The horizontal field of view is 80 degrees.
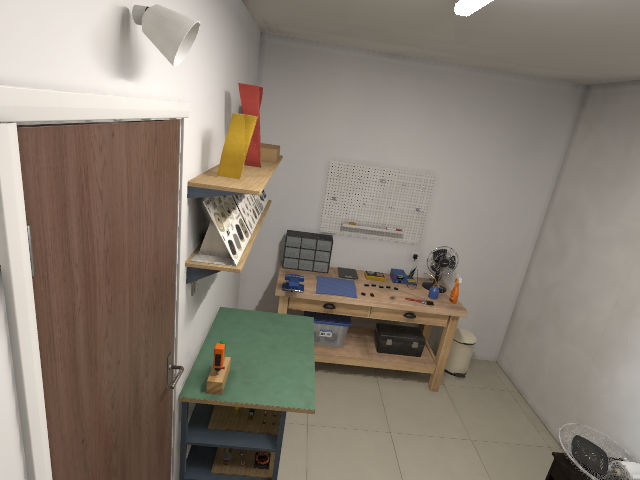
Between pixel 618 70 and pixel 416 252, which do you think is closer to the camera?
pixel 618 70

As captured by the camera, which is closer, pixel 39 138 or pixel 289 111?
pixel 39 138

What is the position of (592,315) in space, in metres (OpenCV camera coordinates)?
(1.930, 0.535, 2.698)

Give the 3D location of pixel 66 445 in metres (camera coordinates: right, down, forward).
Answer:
(-0.563, 0.456, 0.846)

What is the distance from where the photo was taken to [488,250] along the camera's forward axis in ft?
11.313

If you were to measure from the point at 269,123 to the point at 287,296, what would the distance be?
4.535ft

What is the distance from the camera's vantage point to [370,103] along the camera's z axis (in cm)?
302.9

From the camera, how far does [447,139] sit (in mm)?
3132

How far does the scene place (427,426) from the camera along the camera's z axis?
2.846m

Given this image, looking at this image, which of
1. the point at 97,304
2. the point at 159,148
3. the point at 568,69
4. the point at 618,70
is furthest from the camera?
the point at 568,69

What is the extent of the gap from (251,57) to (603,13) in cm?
195.5

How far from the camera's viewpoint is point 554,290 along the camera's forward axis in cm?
311.4

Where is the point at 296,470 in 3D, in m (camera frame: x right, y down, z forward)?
(-0.144, 1.417, 2.342)

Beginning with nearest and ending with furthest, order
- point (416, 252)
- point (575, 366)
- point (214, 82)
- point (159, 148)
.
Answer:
point (159, 148) < point (214, 82) < point (575, 366) < point (416, 252)

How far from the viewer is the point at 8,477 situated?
66.4 cm

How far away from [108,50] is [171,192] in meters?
0.572

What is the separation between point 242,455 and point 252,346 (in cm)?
55.6

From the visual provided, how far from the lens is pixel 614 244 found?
8.493ft

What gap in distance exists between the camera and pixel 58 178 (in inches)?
27.59

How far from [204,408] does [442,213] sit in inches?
94.97

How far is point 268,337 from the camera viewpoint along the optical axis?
2245 millimetres

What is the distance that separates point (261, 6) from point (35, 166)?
1.904m

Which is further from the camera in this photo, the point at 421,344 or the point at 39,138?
the point at 421,344
